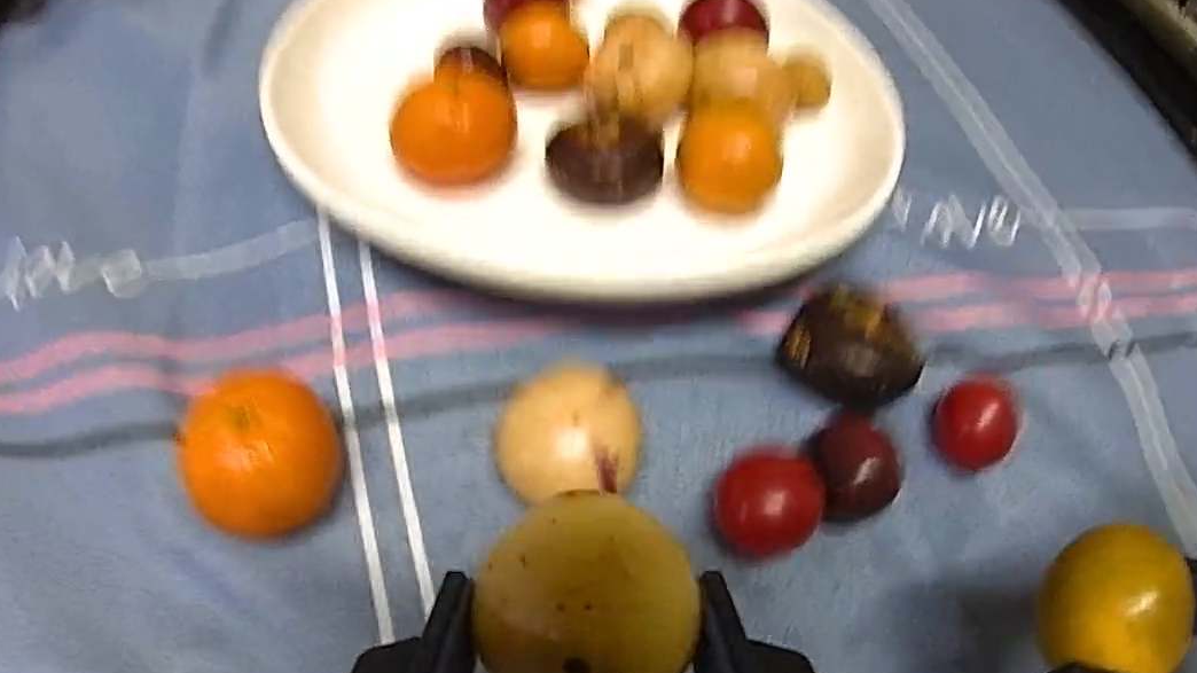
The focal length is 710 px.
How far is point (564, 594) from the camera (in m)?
0.100
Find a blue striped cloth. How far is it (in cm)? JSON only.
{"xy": [8, 600], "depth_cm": 15.8}
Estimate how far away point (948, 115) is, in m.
0.298
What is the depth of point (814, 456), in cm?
19.3
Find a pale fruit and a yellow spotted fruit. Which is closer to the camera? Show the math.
Pale fruit: at (570, 433), depth ~ 18.0 cm
Yellow spotted fruit: at (587, 600), depth ~ 9.9 cm
Depths: 9.9 < 18.0
Closer to the camera: yellow spotted fruit
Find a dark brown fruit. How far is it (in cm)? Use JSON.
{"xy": [851, 347], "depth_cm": 20.8}
